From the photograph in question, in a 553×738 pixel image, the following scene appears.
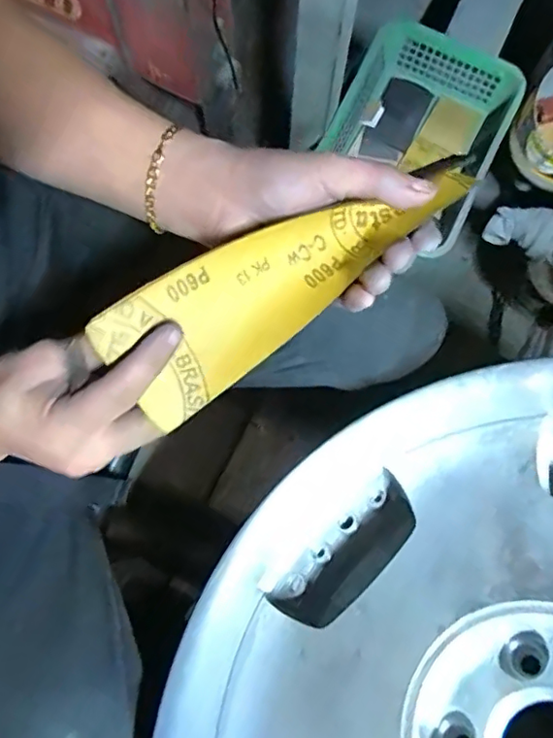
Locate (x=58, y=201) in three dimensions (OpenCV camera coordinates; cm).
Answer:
(-16.0, -12.3, 40.9)

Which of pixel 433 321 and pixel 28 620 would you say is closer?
pixel 28 620

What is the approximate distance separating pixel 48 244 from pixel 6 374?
0.515ft

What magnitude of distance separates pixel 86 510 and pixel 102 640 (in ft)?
0.33

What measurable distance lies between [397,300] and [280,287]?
0.18 m

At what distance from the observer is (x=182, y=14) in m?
0.69

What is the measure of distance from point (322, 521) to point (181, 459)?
1.502 feet

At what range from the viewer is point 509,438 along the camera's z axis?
1.448 ft

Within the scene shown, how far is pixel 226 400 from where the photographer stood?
942 millimetres

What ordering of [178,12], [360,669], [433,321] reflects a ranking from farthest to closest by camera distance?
[178,12] > [433,321] > [360,669]

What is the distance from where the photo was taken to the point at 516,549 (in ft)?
1.22

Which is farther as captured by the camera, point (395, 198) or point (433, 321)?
point (433, 321)

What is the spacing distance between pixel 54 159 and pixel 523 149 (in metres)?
0.62

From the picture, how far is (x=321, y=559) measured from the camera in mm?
484

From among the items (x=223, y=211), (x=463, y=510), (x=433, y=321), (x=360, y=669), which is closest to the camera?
(x=223, y=211)

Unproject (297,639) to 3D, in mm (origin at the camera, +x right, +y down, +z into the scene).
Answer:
(16, 202, 415)

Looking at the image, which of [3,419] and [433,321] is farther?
[433,321]

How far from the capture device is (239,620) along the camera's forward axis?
45.7cm

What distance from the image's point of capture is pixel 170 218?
1.093 feet

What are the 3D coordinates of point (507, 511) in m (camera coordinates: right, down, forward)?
(0.164, 0.101, 0.394)

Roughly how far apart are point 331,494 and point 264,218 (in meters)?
0.28

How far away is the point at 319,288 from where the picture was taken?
32.3cm

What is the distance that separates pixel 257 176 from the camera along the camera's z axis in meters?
0.30
